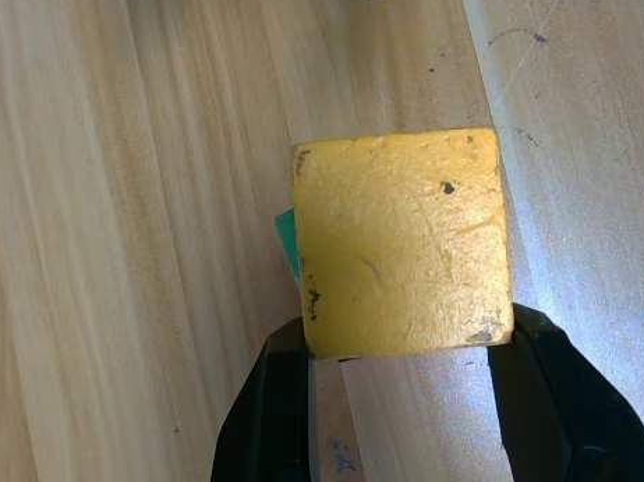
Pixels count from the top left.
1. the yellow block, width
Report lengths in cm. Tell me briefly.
The estimated width of the yellow block is 3.7 cm.
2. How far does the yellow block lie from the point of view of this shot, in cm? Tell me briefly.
The z-distance from the camera to the yellow block is 9.8 cm.
